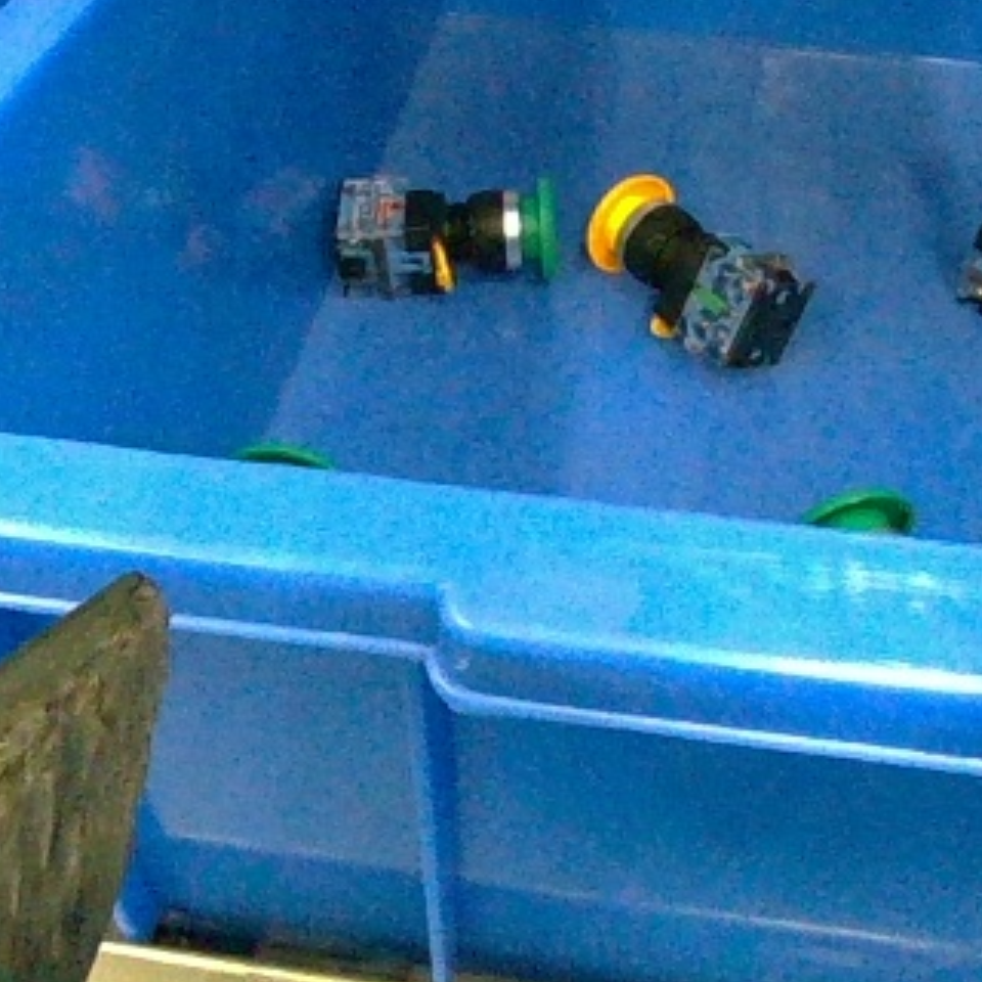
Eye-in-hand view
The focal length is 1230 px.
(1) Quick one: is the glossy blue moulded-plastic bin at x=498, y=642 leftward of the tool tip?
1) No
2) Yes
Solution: 2) Yes
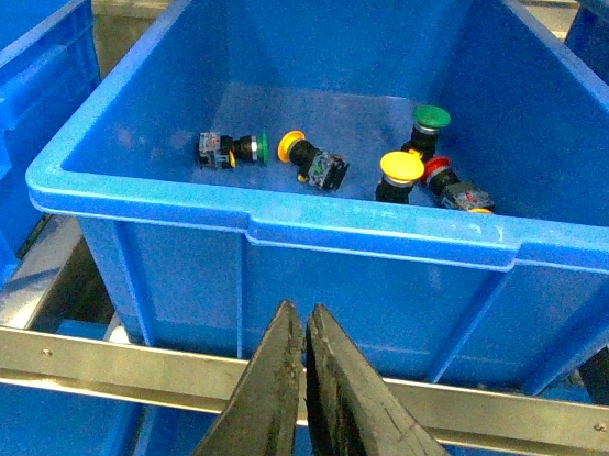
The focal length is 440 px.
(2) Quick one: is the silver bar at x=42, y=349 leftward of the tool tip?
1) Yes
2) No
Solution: 1) Yes
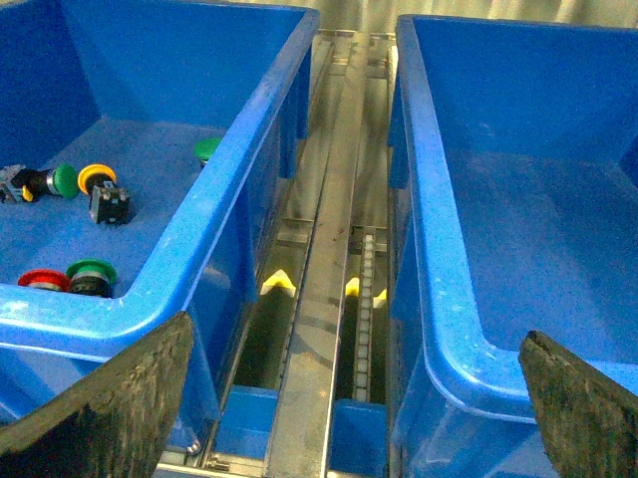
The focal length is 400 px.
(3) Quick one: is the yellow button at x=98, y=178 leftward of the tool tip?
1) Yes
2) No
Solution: 1) Yes
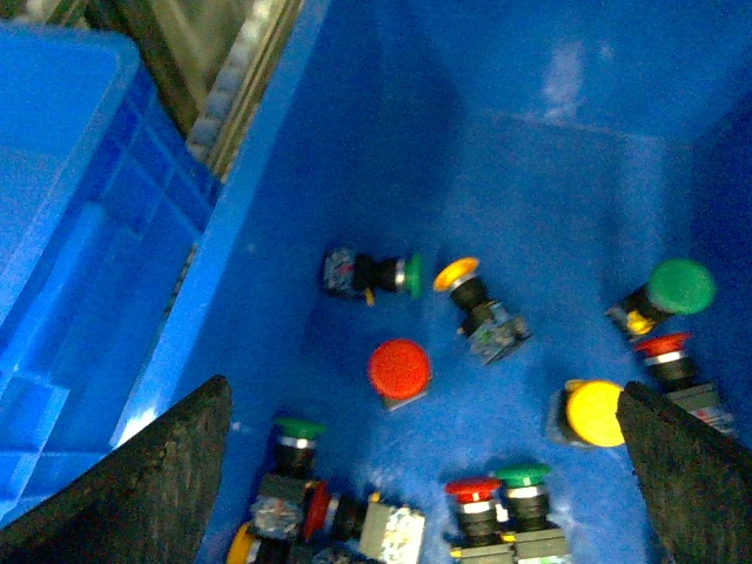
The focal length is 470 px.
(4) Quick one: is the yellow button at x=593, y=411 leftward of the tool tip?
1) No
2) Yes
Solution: 1) No
